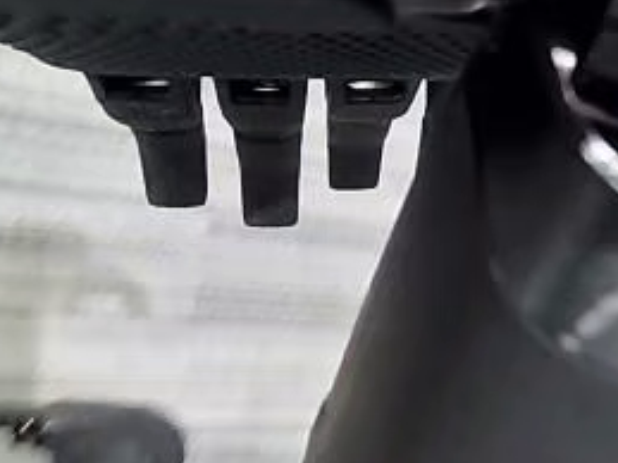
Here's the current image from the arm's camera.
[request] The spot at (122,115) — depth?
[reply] 143mm.
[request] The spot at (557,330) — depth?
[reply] 67mm.
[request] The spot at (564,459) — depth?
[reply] 72mm.
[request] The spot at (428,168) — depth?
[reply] 83mm.
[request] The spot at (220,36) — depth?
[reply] 77mm.
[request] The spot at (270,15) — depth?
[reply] 68mm.
